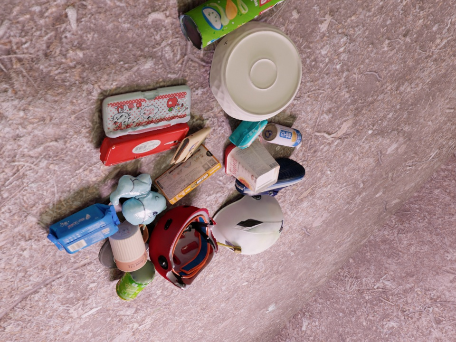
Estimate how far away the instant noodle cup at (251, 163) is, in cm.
116.0
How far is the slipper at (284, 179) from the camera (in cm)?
131.0
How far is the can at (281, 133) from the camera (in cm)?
121.6
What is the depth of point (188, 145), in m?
0.992
